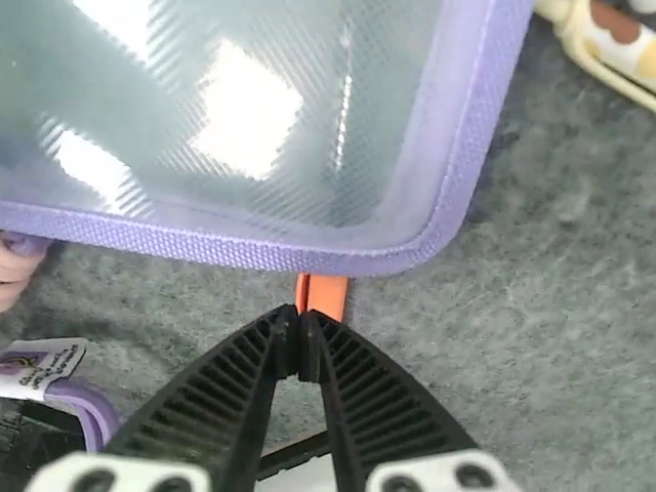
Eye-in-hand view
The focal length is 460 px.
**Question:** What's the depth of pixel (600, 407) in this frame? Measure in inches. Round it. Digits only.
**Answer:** 7

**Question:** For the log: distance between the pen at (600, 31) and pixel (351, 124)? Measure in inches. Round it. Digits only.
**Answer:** 3

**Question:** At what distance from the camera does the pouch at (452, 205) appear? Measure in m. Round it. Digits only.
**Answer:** 0.14

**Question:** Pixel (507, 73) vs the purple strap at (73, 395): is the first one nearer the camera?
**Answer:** Yes.

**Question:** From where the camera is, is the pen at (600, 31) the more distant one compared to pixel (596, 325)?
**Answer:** No.

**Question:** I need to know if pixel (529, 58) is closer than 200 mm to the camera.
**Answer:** Yes.

